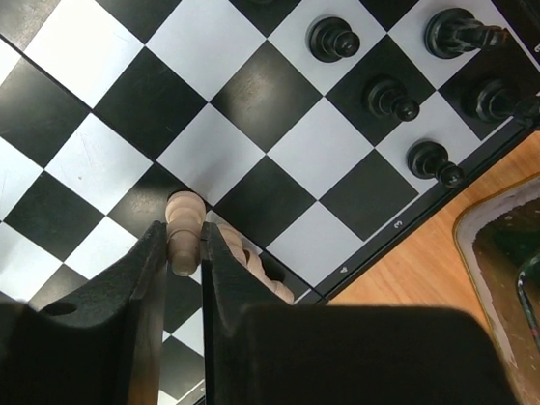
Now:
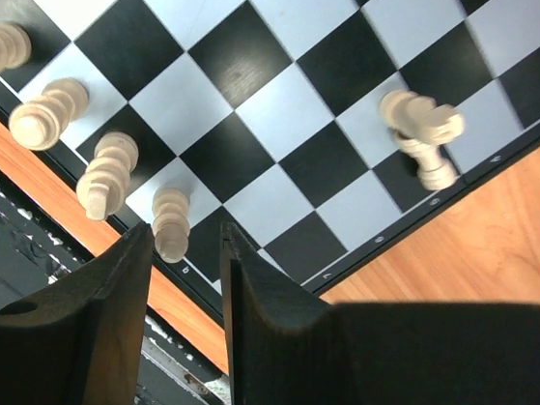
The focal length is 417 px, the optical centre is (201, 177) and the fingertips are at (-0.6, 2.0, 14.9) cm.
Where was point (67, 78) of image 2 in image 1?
out of view
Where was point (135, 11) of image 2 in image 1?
out of view
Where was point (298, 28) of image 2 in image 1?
[101, 187]
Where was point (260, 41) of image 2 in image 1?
[66, 204]
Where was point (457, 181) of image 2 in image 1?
[308, 294]
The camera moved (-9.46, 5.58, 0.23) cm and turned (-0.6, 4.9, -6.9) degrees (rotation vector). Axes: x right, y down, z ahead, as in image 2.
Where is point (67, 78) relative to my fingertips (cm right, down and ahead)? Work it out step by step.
In image 1: out of view, so can't triangulate
Estimated depth ≈ 16.5 cm
Right of the camera = (x - centre x) × depth / focal length = (67 - 201) × 16.5 / 417 = -5.3 cm
Down from the camera = (y - centre y) × depth / focal length = (78 - 177) × 16.5 / 417 = -3.9 cm
Offset = (right, down, depth) - fingertips = (-5.3, -3.9, 16.5) - (-0.6, 2.0, 14.9) = (-4.7, -5.9, 1.6) cm
Would closing now pinch that exact spot? no
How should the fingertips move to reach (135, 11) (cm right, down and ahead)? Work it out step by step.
In image 1: out of view, so can't triangulate
Estimated depth ≈ 15.9 cm
Right of the camera = (x - centre x) × depth / focal length = (135 - 201) × 15.9 / 417 = -2.5 cm
Down from the camera = (y - centre y) × depth / focal length = (11 - 177) × 15.9 / 417 = -6.3 cm
Offset = (right, down, depth) - fingertips = (-2.5, -6.3, 15.9) - (-0.6, 2.0, 14.9) = (-1.9, -8.3, 1.0) cm
Would closing now pinch that exact spot? no
